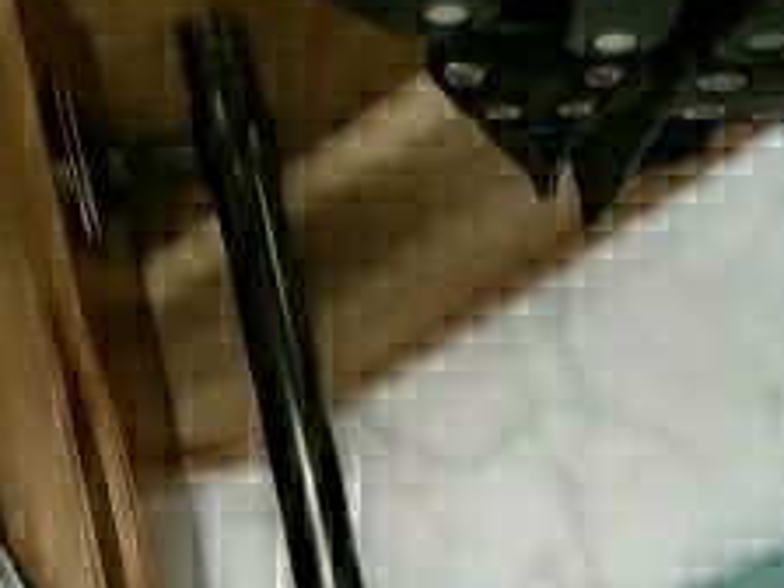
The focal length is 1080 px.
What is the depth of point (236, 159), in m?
0.34
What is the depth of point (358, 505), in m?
0.42
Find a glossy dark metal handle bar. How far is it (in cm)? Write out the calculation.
Location: (229, 120)
Opposite edges: (264, 425), (326, 412)
Span in the image = √((326 − 264)² + (425 − 412)²) = 63 px
Actual span ≈ 2.0 cm
Depth = focal length × actual span / span in the image = 1080 × 2.0 / 63 = 34.3 cm
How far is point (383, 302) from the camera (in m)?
0.41
